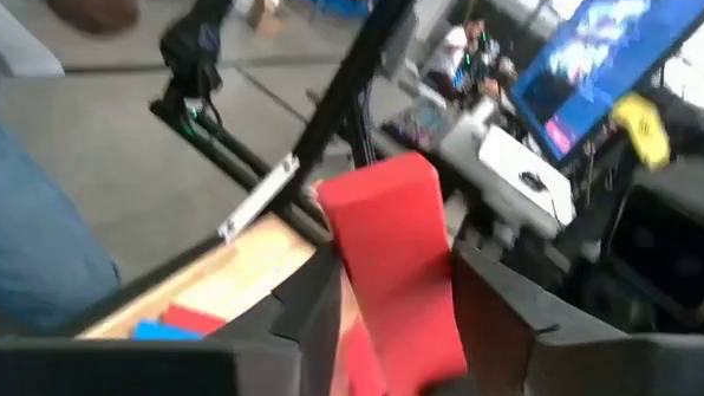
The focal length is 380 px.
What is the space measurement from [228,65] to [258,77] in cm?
25.1

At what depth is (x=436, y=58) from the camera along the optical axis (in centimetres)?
321.9

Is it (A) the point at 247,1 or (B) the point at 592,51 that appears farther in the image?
(A) the point at 247,1

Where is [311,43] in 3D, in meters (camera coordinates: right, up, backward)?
(-0.501, 1.902, -4.691)

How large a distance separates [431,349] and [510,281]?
58 mm

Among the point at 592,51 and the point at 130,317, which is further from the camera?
the point at 592,51

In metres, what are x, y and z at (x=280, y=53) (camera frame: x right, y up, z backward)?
(-0.730, 1.473, -3.902)

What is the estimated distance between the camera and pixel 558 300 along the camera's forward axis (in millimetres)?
70

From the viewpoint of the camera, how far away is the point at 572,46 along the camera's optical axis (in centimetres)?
93.4

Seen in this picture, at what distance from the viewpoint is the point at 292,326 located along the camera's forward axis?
0.06m

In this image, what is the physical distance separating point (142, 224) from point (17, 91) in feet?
2.92

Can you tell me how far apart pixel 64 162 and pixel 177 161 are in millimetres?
480

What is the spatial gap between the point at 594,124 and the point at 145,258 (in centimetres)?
146.2

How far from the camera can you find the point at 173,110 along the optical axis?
25.02 inches

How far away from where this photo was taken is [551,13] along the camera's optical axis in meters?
3.54

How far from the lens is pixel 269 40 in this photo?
4048mm

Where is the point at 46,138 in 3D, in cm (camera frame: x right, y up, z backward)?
(-127.7, 24.7, -158.3)

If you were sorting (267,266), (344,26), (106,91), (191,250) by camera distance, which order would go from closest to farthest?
1. (191,250)
2. (267,266)
3. (106,91)
4. (344,26)

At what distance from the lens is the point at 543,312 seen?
0.217ft

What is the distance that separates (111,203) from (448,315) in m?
1.71

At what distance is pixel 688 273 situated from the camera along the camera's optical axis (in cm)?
14.9

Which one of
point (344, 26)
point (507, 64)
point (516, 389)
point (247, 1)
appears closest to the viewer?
point (516, 389)

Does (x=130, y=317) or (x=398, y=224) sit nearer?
(x=398, y=224)
